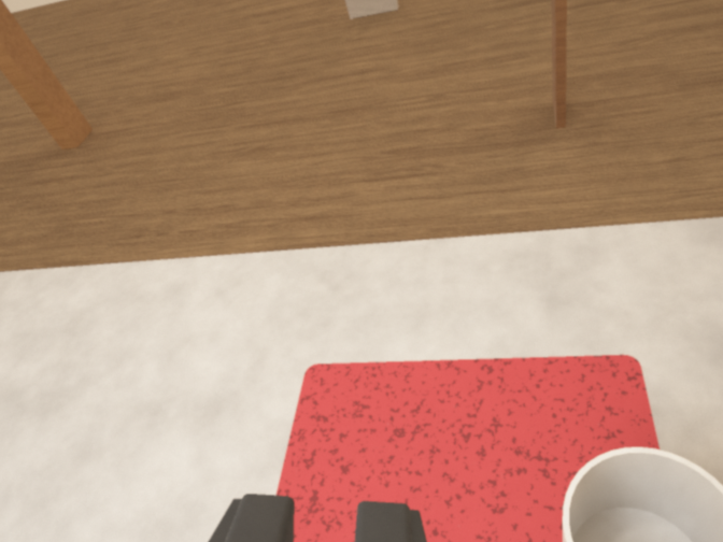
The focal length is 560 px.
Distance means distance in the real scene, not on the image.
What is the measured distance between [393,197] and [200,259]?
4.263 feet

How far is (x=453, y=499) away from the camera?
0.396m

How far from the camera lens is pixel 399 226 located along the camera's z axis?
1.792 meters

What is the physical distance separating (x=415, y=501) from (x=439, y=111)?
197.4 cm

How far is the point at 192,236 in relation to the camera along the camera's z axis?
6.713ft

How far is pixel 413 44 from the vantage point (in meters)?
2.631

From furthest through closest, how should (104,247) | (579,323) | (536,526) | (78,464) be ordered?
(104,247) > (78,464) > (579,323) > (536,526)

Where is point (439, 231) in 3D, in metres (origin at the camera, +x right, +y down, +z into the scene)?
(0.243, -0.122, 1.728)

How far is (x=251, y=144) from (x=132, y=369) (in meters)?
1.942

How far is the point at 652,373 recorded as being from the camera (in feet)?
1.381

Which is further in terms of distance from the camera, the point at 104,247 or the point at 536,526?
the point at 104,247

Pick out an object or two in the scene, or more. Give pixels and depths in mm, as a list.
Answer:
- mug [652, 514]: 353 mm

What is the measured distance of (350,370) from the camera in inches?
19.48

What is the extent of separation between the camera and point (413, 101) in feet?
7.500

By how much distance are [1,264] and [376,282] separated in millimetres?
2225

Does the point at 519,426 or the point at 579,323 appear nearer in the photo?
the point at 519,426

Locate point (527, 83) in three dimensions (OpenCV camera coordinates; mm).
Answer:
(647, -731, 2163)

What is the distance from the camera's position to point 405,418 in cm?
44.9
